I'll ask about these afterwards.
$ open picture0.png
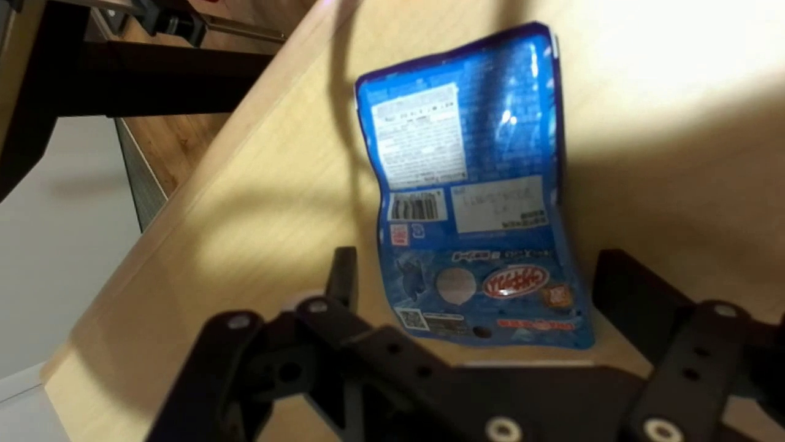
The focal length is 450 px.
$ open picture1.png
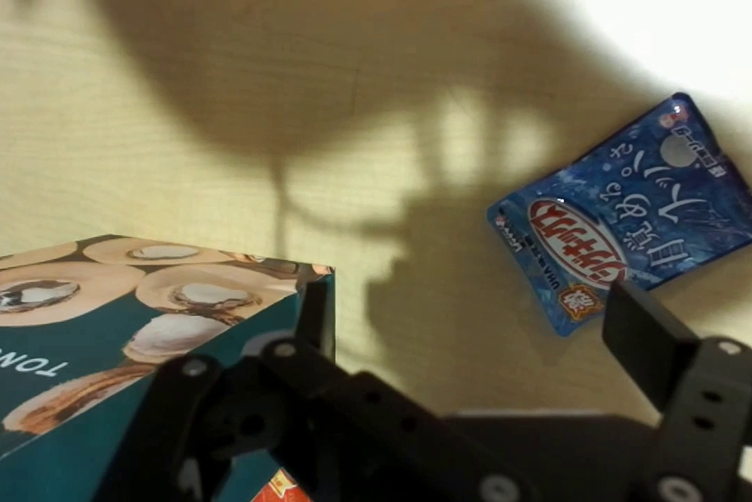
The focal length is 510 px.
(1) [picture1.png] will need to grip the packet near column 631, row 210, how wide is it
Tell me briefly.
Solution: 82 mm or so.
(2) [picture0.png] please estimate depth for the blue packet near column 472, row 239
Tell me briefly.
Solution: Roughly 173 mm.
